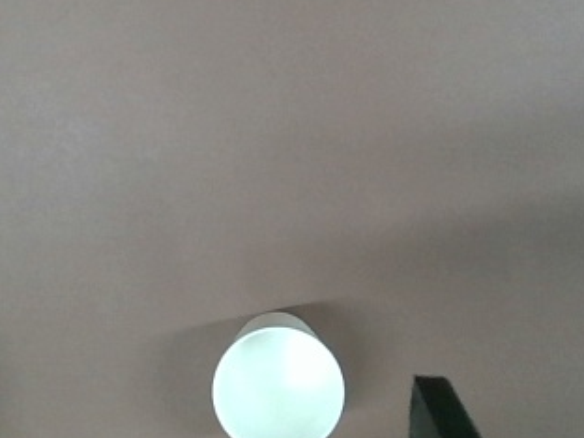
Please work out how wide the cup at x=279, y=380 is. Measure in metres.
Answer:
Somewhere near 0.077 m.
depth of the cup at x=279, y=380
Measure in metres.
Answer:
About 0.422 m.
